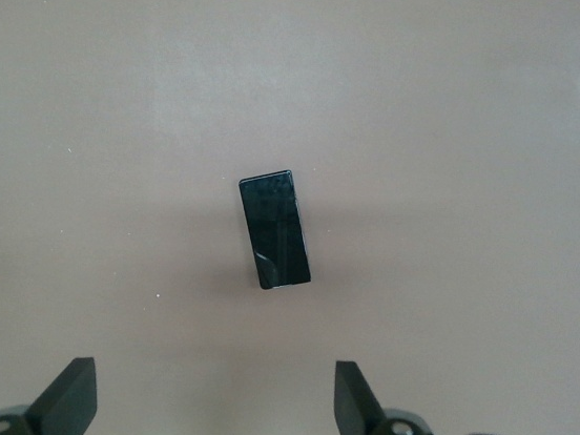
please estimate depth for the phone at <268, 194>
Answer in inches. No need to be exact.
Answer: 22
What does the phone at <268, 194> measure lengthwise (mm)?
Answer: 155
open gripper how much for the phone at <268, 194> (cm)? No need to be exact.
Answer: 7
